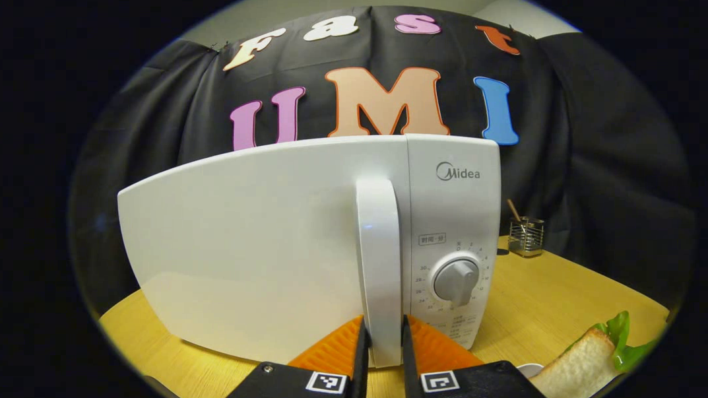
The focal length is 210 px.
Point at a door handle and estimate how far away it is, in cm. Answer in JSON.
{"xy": [378, 263], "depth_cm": 10.5}
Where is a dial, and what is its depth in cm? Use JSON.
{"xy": [456, 280], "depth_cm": 14.0}
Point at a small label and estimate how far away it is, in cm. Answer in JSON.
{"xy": [429, 239], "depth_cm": 13.7}
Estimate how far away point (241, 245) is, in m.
0.125
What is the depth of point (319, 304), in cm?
14.2
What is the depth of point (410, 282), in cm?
14.3
